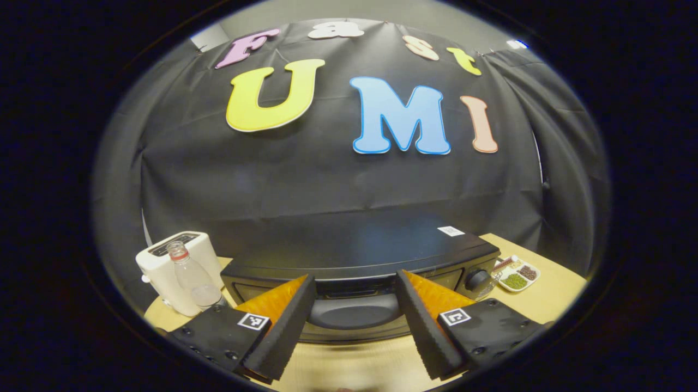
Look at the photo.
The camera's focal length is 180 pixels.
Query: What's the camera depth reading for the black electric oven seen at 359,256?
Result: roughly 19.1 centimetres
Query: Let me know the depth of the surface at 331,275.
Result: roughly 15.5 centimetres
Query: What's the camera depth reading for the surface at 416,269?
Result: roughly 15.6 centimetres
Query: From where this photo was taken, how far away is the surface at 374,115?
Result: roughly 48.0 centimetres
Query: Who's farther from the camera here, the surface at 391,309 or the surface at 242,127?
Result: the surface at 242,127
Query: Measure the straight-line distance from the black electric oven seen at 359,256 to the surface at 391,309.
Result: roughly 8.6 centimetres
Query: Give the depth of the surface at 286,212 relative to the camera.
Result: roughly 48.5 centimetres
